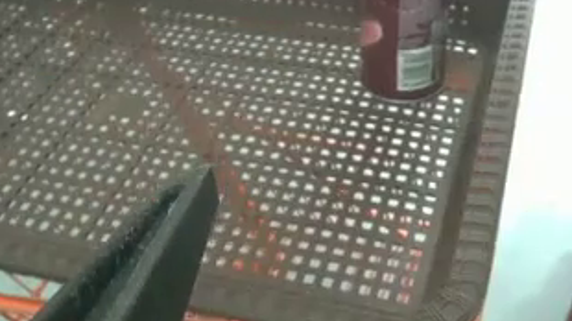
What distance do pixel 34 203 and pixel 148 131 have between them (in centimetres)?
8.9

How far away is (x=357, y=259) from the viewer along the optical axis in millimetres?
355

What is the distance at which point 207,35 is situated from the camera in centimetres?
54.0

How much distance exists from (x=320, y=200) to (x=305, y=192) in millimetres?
12

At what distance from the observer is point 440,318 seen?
233 mm

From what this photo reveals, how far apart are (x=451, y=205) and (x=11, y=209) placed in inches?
10.96

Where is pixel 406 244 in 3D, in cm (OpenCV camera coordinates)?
(7.3, 5.0, 35.5)

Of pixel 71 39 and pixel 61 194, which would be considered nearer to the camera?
pixel 61 194

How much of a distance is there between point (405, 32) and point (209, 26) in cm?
21.2

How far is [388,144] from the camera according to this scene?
0.42 metres

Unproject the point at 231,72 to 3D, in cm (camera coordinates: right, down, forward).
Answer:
(-3.9, -6.7, 49.8)

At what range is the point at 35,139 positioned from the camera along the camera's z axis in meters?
0.47

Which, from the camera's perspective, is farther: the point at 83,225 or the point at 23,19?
the point at 23,19

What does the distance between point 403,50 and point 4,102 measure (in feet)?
0.99

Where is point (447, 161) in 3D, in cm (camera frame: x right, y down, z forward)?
(10.9, 0.0, 39.7)

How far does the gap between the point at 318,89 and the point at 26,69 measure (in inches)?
9.23

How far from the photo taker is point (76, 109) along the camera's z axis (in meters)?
0.49

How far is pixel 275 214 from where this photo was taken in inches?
15.24

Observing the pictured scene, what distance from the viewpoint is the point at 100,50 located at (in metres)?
0.54

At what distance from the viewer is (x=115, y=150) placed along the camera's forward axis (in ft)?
1.47
